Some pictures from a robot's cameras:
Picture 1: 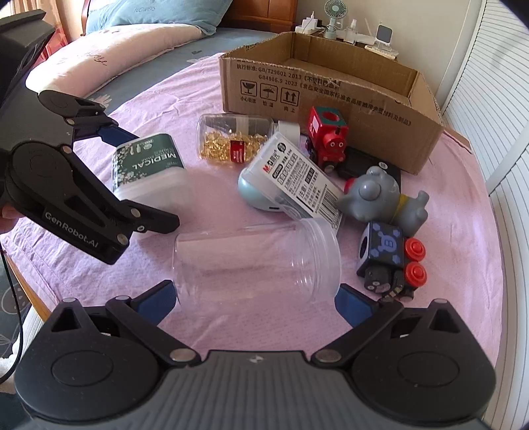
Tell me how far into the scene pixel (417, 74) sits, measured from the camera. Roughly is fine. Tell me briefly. I'd estimate 30 centimeters.
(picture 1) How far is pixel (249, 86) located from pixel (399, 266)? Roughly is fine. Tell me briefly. 24 centimeters
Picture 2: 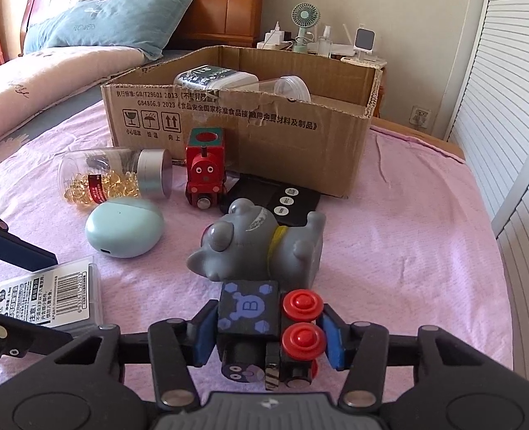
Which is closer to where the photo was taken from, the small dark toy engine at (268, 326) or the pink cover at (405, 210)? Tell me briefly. The small dark toy engine is closer to the camera.
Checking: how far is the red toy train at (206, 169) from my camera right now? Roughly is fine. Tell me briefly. I'd say 22 centimeters.
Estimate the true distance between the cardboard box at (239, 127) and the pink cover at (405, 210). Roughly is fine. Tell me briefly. That's roughly 16 centimeters.
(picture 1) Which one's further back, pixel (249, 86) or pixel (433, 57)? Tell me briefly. Pixel (433, 57), I'd say.
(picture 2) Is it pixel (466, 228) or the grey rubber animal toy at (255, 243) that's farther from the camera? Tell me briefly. Pixel (466, 228) is deeper.
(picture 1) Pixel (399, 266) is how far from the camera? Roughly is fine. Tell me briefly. About 15 centimeters from the camera.
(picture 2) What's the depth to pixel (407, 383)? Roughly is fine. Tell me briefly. Looks like 13 centimeters.
